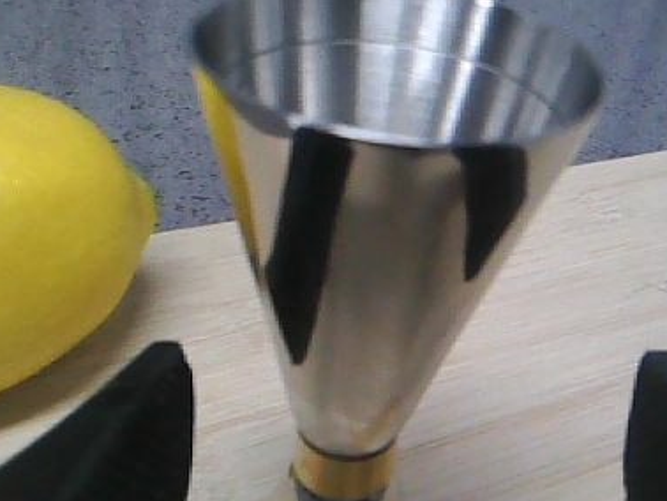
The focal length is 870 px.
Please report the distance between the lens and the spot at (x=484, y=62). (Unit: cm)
about 10.6 centimetres
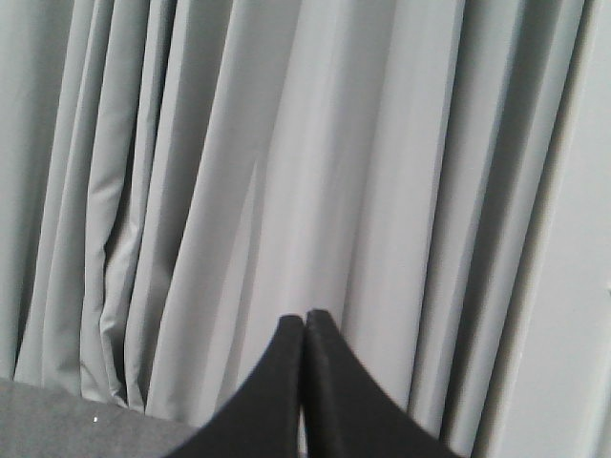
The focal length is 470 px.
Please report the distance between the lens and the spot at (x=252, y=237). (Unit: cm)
about 75.0 centimetres
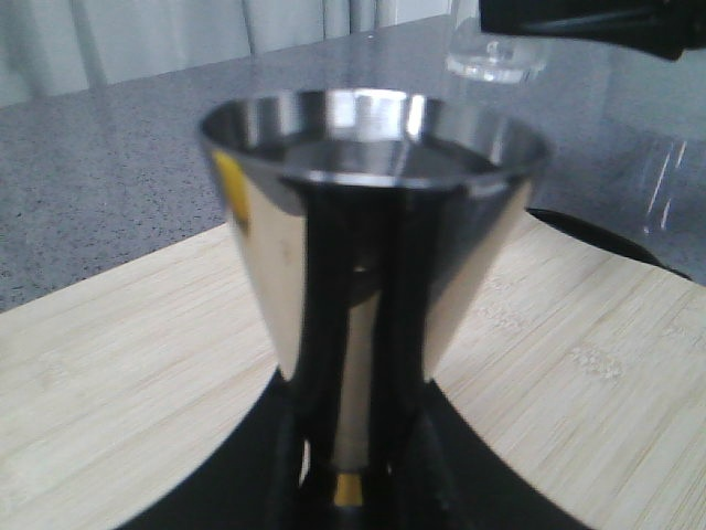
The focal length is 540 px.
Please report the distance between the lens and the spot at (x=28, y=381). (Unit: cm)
about 20.9 centimetres
